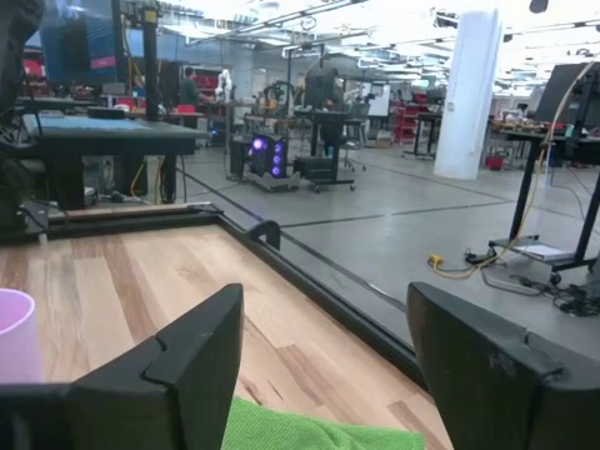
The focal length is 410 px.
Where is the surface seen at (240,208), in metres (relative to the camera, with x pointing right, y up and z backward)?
(-0.609, 0.172, -4.124)

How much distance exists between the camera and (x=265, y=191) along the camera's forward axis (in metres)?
4.925

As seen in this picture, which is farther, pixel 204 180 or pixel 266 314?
pixel 204 180

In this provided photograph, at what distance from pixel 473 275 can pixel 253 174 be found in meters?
3.081

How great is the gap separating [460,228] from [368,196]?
1.284m

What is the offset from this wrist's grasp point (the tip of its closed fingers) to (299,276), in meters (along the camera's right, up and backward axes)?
(-0.008, -0.054, -0.465)

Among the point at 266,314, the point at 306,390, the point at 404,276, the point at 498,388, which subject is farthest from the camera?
the point at 404,276

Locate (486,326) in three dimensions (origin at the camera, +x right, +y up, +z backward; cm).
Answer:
(3.5, -1.9, -7.7)

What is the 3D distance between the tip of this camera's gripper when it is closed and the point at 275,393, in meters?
0.285

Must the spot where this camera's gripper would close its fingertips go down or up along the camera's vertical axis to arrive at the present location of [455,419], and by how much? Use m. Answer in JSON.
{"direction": "down", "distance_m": 0.020}

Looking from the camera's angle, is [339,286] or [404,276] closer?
[339,286]

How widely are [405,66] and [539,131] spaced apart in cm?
342.8

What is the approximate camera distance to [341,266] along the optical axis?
2.872 metres

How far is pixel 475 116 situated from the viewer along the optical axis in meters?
5.264

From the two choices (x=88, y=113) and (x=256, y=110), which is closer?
(x=88, y=113)

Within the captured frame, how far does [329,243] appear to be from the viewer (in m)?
3.321

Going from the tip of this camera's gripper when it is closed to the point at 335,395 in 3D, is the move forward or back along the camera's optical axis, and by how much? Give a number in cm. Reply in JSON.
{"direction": "forward", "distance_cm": 25.5}

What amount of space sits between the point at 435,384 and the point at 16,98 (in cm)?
76.1

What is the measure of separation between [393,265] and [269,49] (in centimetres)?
386.1

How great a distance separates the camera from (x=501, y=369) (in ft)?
0.220

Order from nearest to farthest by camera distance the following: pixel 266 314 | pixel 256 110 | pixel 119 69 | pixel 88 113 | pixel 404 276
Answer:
pixel 266 314, pixel 119 69, pixel 88 113, pixel 404 276, pixel 256 110

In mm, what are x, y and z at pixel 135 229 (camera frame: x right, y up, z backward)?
(-309, -8, -750)

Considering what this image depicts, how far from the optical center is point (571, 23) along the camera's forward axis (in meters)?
5.182

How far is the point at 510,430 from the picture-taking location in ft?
0.215

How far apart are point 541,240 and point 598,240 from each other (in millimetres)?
386

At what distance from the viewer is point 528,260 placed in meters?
3.272

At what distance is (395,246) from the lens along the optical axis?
3365mm
